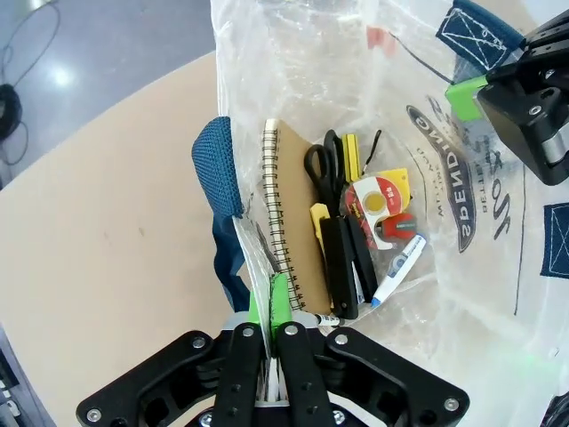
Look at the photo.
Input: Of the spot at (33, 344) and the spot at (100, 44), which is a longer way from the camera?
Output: the spot at (100, 44)
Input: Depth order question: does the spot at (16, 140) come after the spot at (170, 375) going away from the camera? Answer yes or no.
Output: yes
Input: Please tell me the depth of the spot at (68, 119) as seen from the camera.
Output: 130 cm
